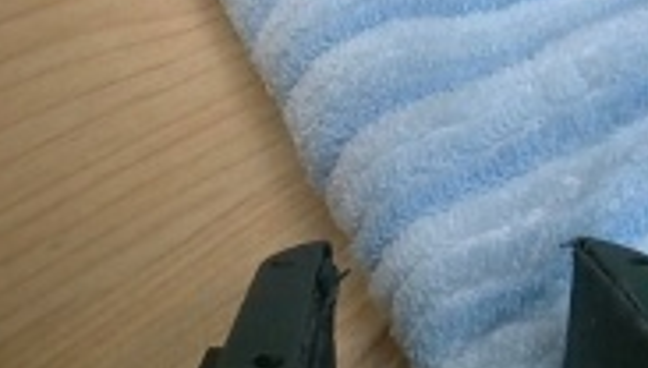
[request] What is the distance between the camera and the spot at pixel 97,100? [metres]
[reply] It's about 0.156m away.
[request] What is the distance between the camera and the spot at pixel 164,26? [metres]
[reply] It's about 0.167m away.
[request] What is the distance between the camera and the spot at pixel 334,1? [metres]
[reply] It's about 0.140m away.
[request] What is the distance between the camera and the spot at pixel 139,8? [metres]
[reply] It's about 0.171m away.
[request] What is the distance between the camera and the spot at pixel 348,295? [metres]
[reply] It's about 0.118m away.
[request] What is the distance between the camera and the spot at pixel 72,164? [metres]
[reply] It's about 0.147m away.
